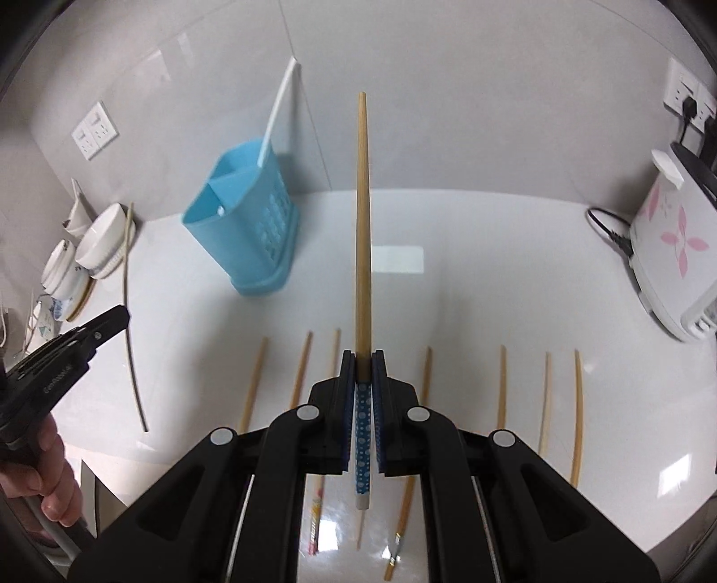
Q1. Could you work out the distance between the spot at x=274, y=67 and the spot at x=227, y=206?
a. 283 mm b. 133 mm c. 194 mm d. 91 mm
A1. c

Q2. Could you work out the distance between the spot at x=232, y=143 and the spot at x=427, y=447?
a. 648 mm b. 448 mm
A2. b

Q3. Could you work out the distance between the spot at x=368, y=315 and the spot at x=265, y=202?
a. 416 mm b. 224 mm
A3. b

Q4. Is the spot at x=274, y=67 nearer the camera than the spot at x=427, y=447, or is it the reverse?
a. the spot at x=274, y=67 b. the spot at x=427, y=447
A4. b

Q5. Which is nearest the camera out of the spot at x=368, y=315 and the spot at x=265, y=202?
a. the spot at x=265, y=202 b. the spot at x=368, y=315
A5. b

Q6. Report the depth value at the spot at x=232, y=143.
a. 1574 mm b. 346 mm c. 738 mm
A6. b

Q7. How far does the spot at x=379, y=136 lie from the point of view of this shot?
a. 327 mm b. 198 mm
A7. a

